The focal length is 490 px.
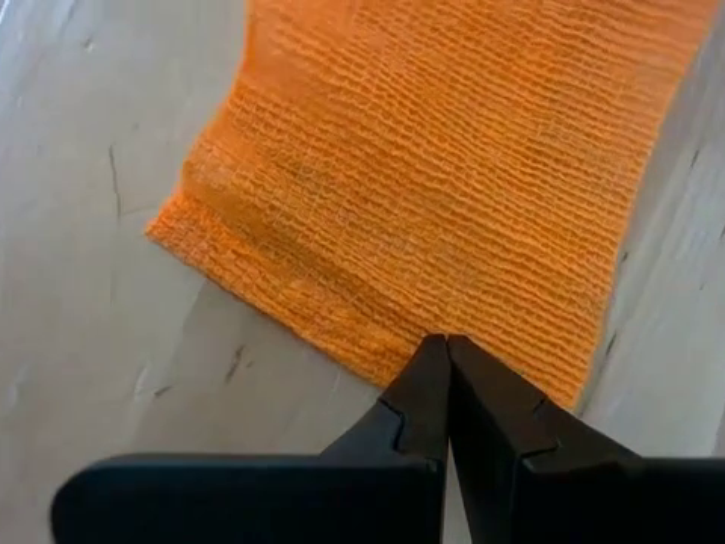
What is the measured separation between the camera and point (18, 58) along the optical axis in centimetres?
8.5

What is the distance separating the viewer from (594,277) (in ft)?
0.306

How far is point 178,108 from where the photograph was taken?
8.6 cm

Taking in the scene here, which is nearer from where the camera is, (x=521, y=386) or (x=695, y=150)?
(x=521, y=386)

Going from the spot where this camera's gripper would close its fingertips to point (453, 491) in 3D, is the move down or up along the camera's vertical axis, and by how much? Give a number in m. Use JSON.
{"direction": "down", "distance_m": 0.023}

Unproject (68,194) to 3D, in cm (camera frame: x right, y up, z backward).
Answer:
(-4.8, 1.3, -8.5)

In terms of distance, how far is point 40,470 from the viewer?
0.083 m

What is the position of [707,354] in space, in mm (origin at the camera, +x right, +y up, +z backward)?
(74, -18, -98)

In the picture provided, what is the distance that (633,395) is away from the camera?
0.312 feet

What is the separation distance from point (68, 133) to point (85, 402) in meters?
0.045

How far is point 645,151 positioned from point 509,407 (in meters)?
0.063

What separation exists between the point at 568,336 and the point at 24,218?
98mm

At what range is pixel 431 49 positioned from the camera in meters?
0.095

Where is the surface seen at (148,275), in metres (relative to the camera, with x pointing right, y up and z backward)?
(-0.036, -0.001, -0.085)

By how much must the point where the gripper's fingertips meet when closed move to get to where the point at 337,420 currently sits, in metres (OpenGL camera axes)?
(-0.024, -0.007, 0.018)

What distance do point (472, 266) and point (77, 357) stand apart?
7.0 cm

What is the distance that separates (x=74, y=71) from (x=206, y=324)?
1.87 inches

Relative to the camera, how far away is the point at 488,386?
7.7 centimetres

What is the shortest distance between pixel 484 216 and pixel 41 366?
80mm

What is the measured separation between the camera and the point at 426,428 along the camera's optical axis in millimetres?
64

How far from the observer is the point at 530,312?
0.093 m

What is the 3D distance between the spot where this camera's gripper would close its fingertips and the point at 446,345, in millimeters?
13

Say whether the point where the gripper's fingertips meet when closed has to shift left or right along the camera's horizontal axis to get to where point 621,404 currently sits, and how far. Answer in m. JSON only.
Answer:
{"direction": "right", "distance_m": 0.033}
